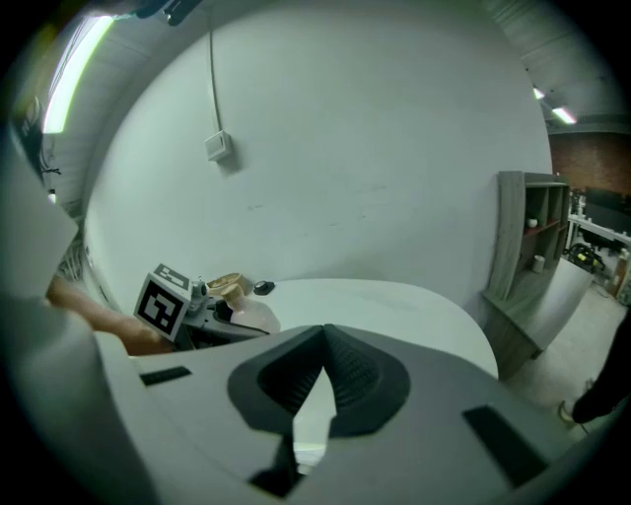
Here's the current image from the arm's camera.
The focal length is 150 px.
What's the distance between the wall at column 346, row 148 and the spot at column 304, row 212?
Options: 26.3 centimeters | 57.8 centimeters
26.3 centimeters
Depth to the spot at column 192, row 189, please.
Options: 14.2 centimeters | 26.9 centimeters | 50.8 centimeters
50.8 centimeters
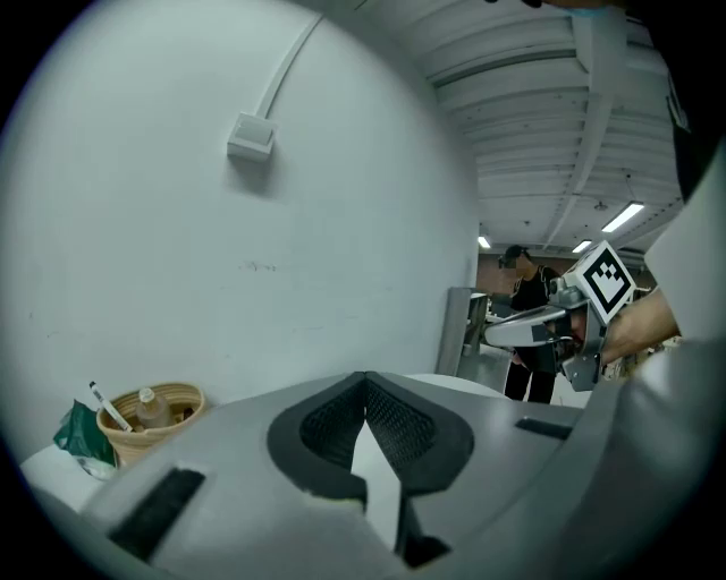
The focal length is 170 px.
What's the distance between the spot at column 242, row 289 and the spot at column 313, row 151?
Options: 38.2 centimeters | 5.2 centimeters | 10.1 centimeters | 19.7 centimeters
38.2 centimeters
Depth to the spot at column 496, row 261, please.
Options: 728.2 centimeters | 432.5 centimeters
432.5 centimeters
